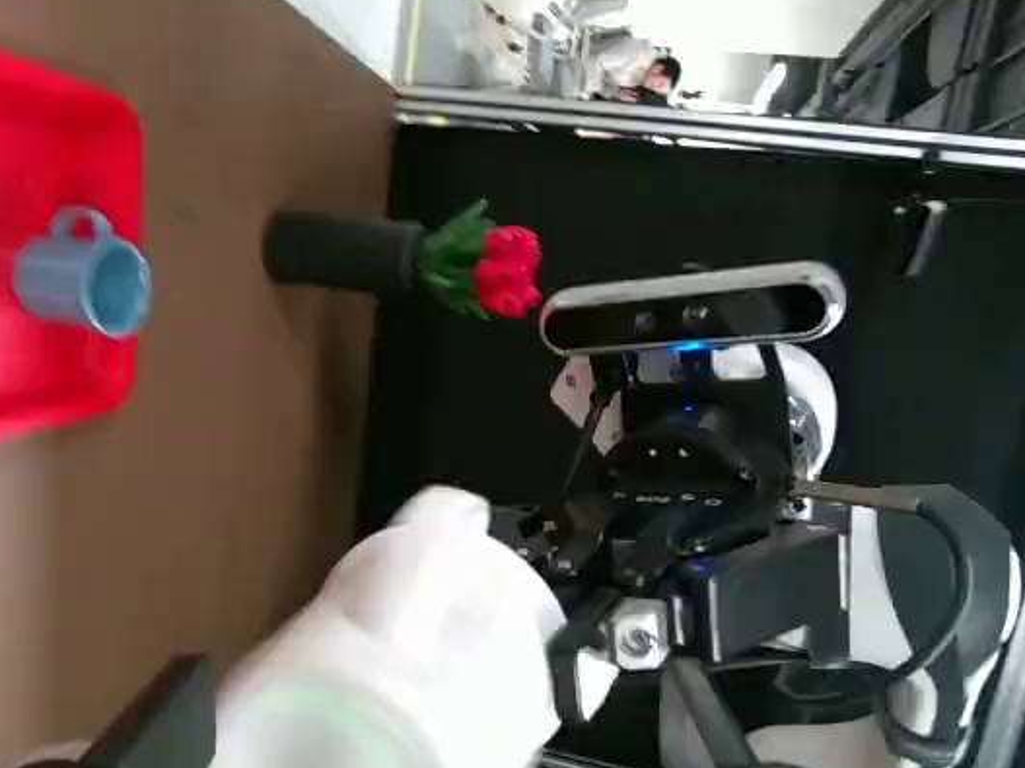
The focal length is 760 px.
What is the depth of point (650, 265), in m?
1.234
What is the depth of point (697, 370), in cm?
29.9
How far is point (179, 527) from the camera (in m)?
0.854
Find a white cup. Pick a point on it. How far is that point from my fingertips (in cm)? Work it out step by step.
Where the fingertips would meet: pixel (443, 668), depth ≈ 15.6 cm
White cup: pixel (393, 714), depth ≈ 17.9 cm
Ahead = object depth - fingertip depth = 17.9 - 15.6 = 2.3 cm
Right of the fingertips ≈ -1.3 cm
Down from the fingertips ≈ 1.9 cm
Straight-line distance = √(ahead² + right² + down²) = √(2.3² + (-1.3)² + 1.9²) = 3.3 cm
